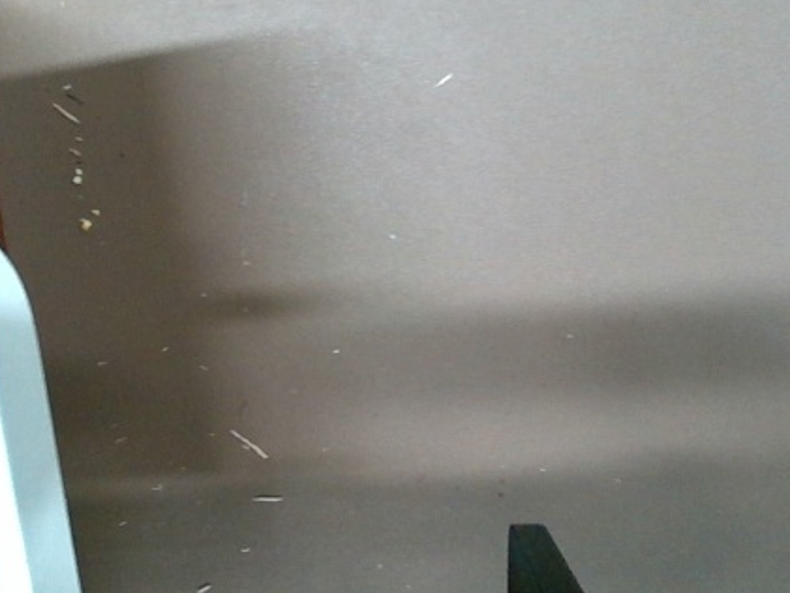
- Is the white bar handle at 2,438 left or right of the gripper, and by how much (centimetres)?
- 4.2 centimetres left.
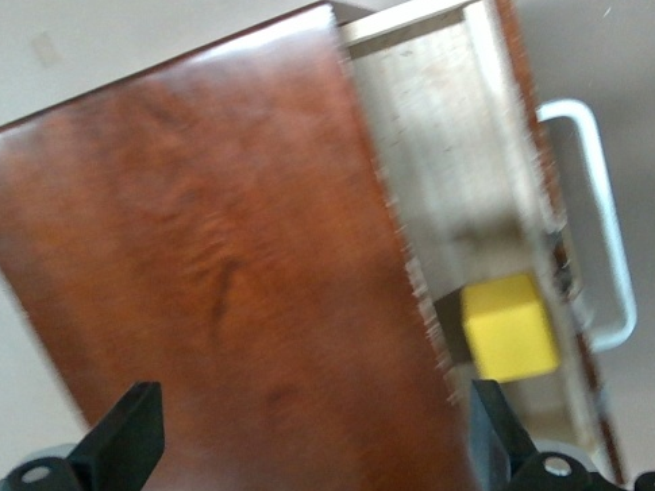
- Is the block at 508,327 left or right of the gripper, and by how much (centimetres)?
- 10.7 centimetres right.
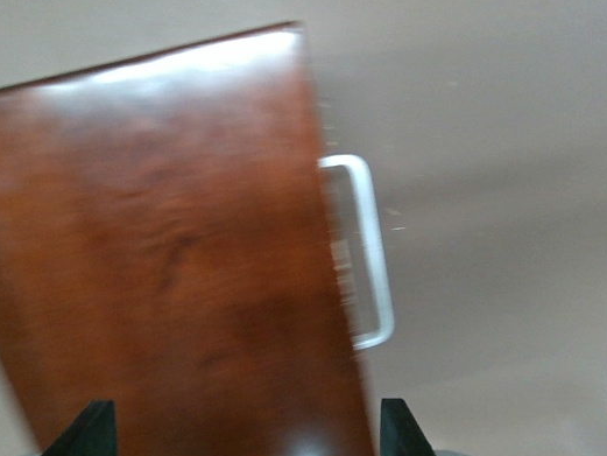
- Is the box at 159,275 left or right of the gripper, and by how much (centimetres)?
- 7.1 centimetres left.
